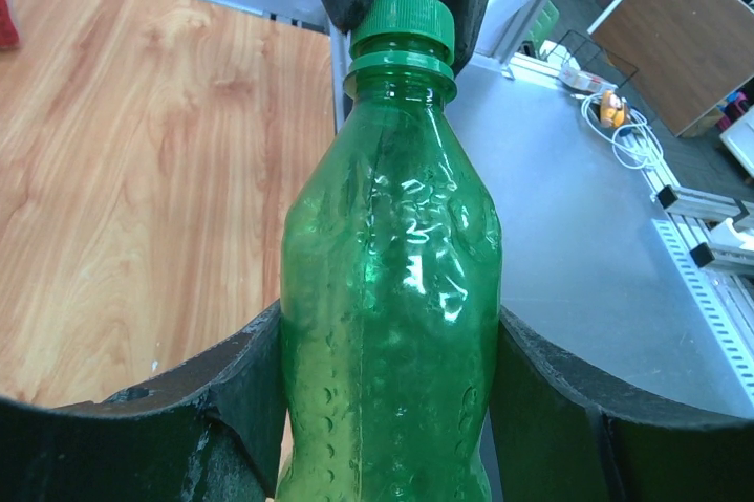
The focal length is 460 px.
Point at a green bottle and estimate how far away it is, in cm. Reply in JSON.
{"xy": [390, 253], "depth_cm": 9.9}
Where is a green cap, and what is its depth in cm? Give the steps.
Position in the image: (387, 19)
Opposite edges: (364, 20), (453, 33)
Apparent size = √((453 − 364)² + (33 − 20)²) = 90 px
Real size ≈ 2.4 cm
Distance = focal length × real size ÷ apparent size = 460 × 2.4 ÷ 90 = 12.3 cm
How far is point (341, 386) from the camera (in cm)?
10.2
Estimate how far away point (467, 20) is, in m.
0.14
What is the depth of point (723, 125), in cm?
322.5
